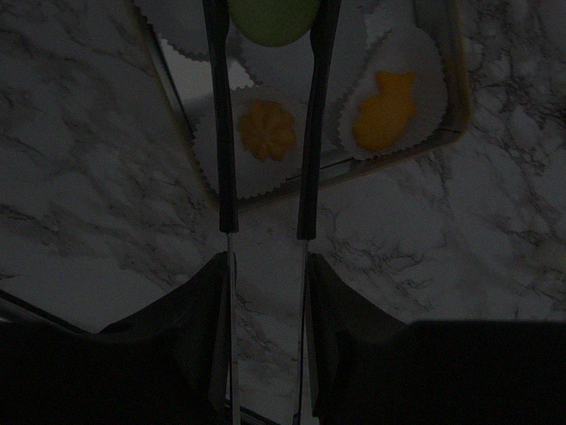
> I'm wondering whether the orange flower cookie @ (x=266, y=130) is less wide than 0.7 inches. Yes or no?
No
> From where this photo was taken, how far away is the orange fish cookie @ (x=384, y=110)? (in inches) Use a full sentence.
The estimated depth of the orange fish cookie @ (x=384, y=110) from the camera is 9.9 inches.
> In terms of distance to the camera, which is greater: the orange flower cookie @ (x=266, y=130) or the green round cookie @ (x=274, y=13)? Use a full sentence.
Comparing the orange flower cookie @ (x=266, y=130) with the green round cookie @ (x=274, y=13), the object at greater depth is the orange flower cookie.
